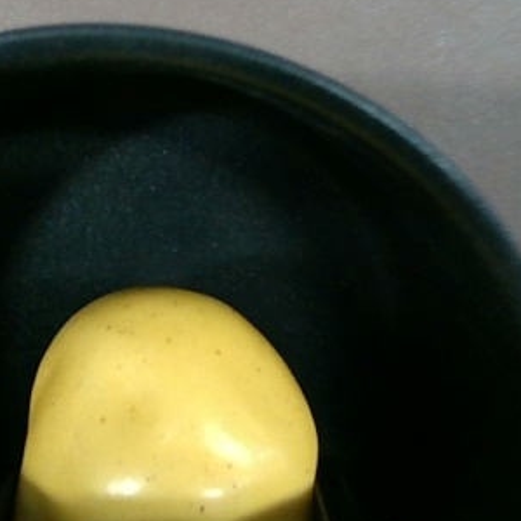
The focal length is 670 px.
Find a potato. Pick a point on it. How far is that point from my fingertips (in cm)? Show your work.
Where the fingertips would meet: at (164, 485), depth ≈ 16.4 cm
Potato: at (167, 473), depth ≈ 12.9 cm
Ahead = object depth - fingertip depth = 12.9 - 16.4 = -3.5 cm
Right of the fingertips ≈ 0.3 cm
Down from the fingertips ≈ -1.5 cm
Distance = √(ahead² + right² + down²) = √((-3.5)² + 0.3² + (-1.5)²) = 3.8 cm
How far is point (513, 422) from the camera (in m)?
0.146
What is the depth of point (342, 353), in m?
0.195
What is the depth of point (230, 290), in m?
0.193
